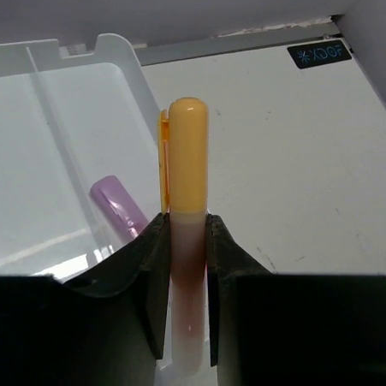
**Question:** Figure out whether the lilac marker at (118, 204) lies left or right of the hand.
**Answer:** Left

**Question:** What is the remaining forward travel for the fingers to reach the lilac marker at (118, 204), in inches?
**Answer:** About 2.8 in

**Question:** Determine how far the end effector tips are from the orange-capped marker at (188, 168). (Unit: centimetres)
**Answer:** About 3.8 cm

